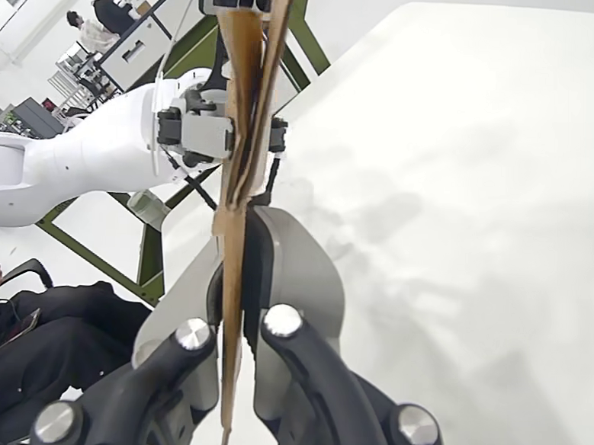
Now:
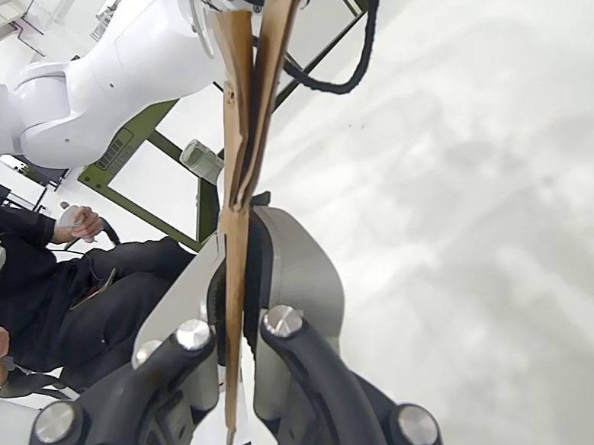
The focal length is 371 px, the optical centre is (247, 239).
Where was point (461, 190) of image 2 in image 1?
[367, 240]
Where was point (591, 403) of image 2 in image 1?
[455, 405]
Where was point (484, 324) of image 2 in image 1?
[379, 347]
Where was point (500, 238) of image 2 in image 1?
[393, 278]
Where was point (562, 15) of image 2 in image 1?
[446, 110]
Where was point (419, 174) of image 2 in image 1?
[336, 226]
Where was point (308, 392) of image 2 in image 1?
on the gripper
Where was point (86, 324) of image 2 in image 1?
[6, 368]
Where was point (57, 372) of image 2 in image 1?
out of view
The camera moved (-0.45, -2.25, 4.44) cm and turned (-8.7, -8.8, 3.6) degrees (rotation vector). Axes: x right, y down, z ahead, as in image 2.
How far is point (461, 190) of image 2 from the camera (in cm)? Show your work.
Same point in image 1: (367, 240)
Lens distortion: too large to triangulate
Estimated depth ≈ 30.3 cm
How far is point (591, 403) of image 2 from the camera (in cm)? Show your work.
Same point in image 1: (455, 405)
Lens distortion: too large to triangulate
Estimated depth ≈ 18.4 cm
